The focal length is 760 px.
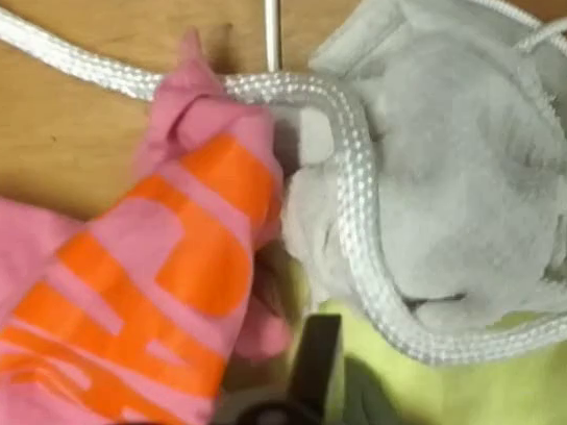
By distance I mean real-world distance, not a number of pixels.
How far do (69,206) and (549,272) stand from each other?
9.20 inches

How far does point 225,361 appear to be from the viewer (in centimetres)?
28.7

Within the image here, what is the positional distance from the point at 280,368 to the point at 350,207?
0.13m

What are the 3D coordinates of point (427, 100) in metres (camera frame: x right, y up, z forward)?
(0.051, 0.039, 0.265)

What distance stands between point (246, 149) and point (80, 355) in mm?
98

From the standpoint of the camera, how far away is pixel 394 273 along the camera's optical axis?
261 millimetres

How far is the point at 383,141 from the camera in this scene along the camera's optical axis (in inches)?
10.77

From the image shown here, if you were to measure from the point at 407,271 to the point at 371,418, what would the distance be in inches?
4.02

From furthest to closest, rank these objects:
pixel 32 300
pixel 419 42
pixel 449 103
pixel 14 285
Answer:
pixel 14 285
pixel 32 300
pixel 419 42
pixel 449 103

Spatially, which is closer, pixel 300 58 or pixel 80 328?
pixel 80 328

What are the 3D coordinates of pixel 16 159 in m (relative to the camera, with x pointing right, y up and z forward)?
(-0.127, 0.025, 0.399)

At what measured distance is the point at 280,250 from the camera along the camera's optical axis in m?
0.36

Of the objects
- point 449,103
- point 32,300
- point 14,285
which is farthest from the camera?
point 14,285

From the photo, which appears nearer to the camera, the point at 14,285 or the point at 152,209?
the point at 152,209

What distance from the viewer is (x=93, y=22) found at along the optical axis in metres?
0.39

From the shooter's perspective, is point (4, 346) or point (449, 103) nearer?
point (449, 103)

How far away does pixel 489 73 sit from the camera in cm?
27.3

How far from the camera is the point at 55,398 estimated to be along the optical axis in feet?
1.03

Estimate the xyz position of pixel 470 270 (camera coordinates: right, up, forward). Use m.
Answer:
(0.064, -0.020, 0.255)

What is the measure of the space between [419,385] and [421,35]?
160mm

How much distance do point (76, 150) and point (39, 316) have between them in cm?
11.1

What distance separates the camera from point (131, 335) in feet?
0.95

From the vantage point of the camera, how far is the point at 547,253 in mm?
255
